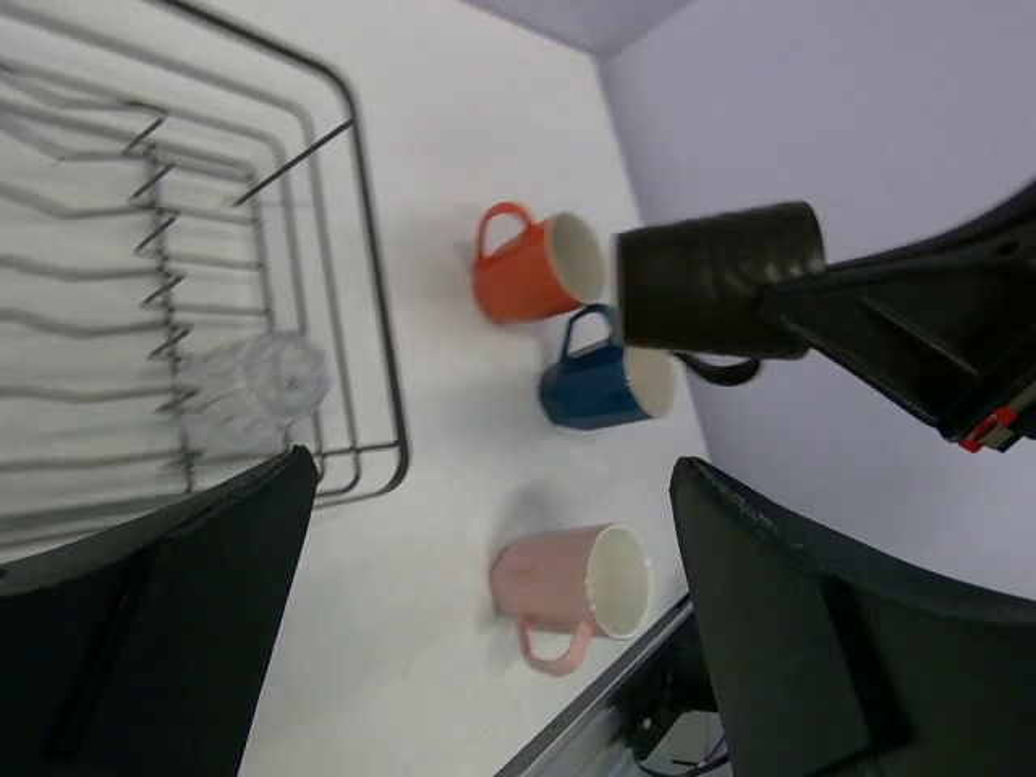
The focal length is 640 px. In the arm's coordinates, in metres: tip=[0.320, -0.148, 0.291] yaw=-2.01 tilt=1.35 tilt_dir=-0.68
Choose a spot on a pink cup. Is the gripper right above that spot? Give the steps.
Pink cup: at (577, 581)
Going straight down, the gripper lands at: (122, 551)
Gap right in the image ≈ 0.263 m
Gap up in the image ≈ -0.002 m
Image right, in the arm's axes = (cos(yaw), sin(yaw)) = (cos(-2.01), sin(-2.01)) = (-0.425, -0.905)
Image up, in the arm's axes = (-sin(yaw), cos(yaw)) = (0.905, -0.425)
Move = gap right × image right + gap up × image up = 0.263 × (-0.425, -0.905) + (-0.002) × (0.905, -0.425) = (-0.114, -0.237) m
New position = tip + move = (0.320, -0.148) + (-0.114, -0.237) = (0.206, -0.385) m
Distance to move = √((-0.114)² + (-0.237)²) = 0.263 m
Lined up (within 0.02 m)? 0.263 ≥ 0.02, so no
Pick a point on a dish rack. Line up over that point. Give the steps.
Dish rack: at (188, 211)
Going straight down, the gripper lands at: (122, 551)
Gap right in the image ≈ -0.008 m (as if seen from straight overhead; perspective puts the point's pixel right of the landing spot)
Gap up in the image ≈ 0.212 m
Image right, in the arm's axes = (cos(yaw), sin(yaw)) = (cos(-2.01), sin(-2.01)) = (-0.425, -0.905)
Image up, in the arm's axes = (-sin(yaw), cos(yaw)) = (0.905, -0.425)
Move = gap right × image right + gap up × image up = -0.008 × (-0.425, -0.905) + 0.212 × (0.905, -0.425) = (0.195, -0.083) m
New position = tip + move = (0.320, -0.148) + (0.195, -0.083) = (0.515, -0.231) m
Distance to move = √(0.195² + (-0.083)²) = 0.212 m
Already lined up (within 0.02 m)? 0.212 ≥ 0.02, so no
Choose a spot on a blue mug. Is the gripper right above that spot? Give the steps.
Blue mug: at (606, 384)
Going straight down, the gripper lands at: (122, 551)
Gap right in the image ≈ 0.323 m
Gap up in the image ≈ 0.167 m
Image right, in the arm's axes = (cos(yaw), sin(yaw)) = (cos(-2.01), sin(-2.01)) = (-0.425, -0.905)
Image up, in the arm's axes = (-sin(yaw), cos(yaw)) = (0.905, -0.425)
Move = gap right × image right + gap up × image up = 0.323 × (-0.425, -0.905) + 0.167 × (0.905, -0.425) = (0.014, -0.363) m
New position = tip + move = (0.320, -0.148) + (0.014, -0.363) = (0.334, -0.511) m
Distance to move = √(0.014² + (-0.363)²) = 0.363 m
Lined up (within 0.02 m)? 0.363 ≥ 0.02, so no
